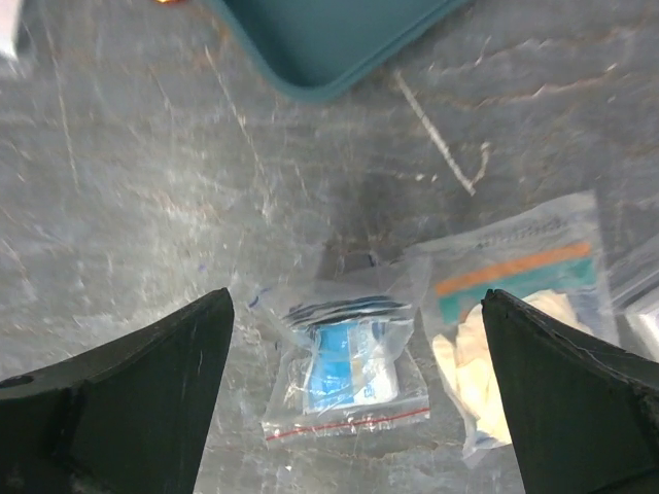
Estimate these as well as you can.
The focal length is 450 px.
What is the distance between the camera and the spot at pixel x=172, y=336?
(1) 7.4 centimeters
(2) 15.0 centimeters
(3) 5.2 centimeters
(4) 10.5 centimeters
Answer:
4
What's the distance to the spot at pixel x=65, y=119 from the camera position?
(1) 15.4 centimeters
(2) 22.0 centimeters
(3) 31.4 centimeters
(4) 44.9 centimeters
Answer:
2
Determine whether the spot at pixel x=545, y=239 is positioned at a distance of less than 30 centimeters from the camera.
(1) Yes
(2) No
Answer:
1
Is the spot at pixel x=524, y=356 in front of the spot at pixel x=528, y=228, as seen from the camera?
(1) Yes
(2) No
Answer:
1
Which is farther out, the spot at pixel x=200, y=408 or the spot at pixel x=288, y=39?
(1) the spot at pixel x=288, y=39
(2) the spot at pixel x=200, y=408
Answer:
1
